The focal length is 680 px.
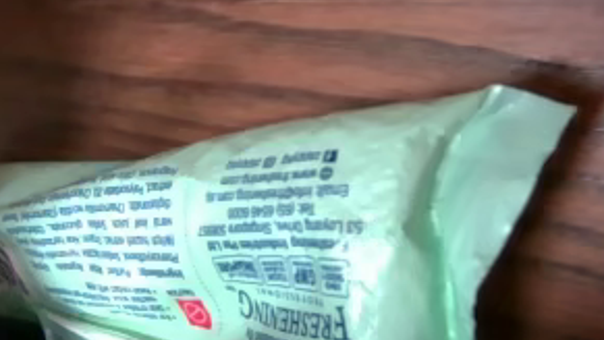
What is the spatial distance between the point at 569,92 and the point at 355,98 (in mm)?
29

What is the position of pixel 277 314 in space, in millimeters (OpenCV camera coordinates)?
(-3, 19, 88)

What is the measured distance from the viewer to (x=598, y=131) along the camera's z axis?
8.5 cm

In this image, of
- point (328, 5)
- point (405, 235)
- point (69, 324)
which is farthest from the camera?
point (69, 324)

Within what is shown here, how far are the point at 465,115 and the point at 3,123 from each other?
10.6 cm

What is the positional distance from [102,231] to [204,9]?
3.9 cm

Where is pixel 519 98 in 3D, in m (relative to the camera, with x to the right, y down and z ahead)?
(0.026, -0.008, 0.081)

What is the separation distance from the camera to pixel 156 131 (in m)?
0.12

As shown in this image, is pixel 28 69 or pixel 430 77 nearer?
pixel 430 77

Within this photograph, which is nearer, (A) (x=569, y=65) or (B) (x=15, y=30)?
(A) (x=569, y=65)

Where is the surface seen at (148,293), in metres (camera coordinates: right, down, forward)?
(-0.024, 0.019, 0.103)

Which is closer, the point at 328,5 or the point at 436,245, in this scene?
the point at 436,245

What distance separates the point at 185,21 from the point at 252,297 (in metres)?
0.05

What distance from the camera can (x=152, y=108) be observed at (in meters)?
0.12

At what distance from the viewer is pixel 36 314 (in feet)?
0.42

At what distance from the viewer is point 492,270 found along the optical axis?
9.5cm

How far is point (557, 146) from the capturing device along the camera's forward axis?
0.09 metres

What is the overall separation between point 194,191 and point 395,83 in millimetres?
32

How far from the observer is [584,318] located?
0.09 metres

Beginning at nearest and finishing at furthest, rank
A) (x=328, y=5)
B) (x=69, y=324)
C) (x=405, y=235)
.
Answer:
(x=405, y=235) < (x=328, y=5) < (x=69, y=324)

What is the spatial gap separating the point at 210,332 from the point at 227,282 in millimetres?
11

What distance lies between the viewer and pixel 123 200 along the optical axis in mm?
99

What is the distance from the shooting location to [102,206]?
0.10 meters
